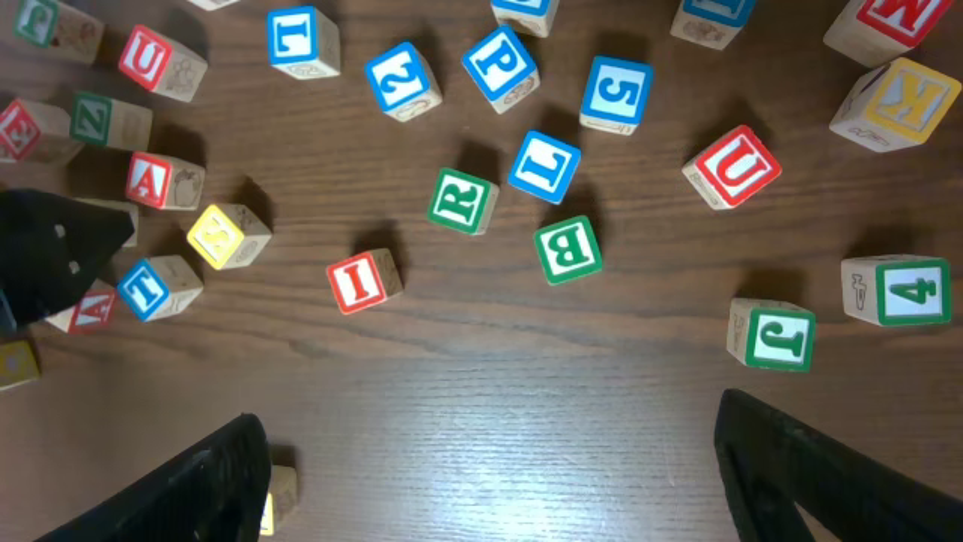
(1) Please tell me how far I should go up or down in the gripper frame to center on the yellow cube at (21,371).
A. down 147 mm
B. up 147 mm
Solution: A
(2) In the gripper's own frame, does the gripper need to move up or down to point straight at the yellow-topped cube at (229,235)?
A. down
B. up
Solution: A
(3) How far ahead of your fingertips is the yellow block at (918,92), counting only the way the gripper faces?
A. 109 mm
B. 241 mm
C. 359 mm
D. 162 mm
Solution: D
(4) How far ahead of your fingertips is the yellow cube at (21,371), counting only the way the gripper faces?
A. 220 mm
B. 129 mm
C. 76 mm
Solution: A
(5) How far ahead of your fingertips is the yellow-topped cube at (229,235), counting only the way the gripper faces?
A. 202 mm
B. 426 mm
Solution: A
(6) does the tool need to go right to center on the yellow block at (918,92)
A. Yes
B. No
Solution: A
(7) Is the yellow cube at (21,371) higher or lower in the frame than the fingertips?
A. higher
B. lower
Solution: A
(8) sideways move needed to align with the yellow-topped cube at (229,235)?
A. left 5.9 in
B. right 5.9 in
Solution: A
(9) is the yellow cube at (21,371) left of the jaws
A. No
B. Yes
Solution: B
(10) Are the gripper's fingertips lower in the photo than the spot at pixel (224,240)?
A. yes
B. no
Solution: A
